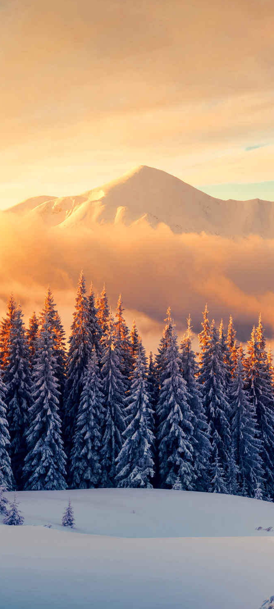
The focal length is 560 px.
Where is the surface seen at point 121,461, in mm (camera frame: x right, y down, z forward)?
(-1087, 10679, 36859)

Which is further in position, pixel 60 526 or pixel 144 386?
pixel 144 386

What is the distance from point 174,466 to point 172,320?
10729 mm

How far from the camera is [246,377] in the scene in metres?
47.1

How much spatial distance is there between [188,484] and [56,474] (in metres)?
9.05

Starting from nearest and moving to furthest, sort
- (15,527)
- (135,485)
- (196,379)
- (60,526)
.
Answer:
(15,527) → (60,526) → (135,485) → (196,379)

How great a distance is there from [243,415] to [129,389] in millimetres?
9475

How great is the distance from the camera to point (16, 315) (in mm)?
41622

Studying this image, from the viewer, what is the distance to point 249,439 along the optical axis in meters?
42.8

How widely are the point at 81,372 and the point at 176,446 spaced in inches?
379

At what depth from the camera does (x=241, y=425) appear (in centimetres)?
4307

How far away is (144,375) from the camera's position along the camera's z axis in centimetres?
3895

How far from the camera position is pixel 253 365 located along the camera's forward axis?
47321 mm

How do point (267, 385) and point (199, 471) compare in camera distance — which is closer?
point (199, 471)

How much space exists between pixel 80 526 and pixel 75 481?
58.1 feet

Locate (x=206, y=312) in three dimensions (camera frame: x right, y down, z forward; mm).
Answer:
(5674, 804, 46028)

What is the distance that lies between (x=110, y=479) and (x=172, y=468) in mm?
5115

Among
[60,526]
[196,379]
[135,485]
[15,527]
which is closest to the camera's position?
[15,527]

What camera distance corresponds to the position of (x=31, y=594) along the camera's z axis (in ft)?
29.4

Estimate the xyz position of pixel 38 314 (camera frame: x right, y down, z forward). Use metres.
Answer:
(-8.12, 0.96, 46.55)

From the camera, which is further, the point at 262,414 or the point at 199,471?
the point at 262,414

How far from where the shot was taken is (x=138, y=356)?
38395 millimetres

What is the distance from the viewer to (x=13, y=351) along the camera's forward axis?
40.5 meters
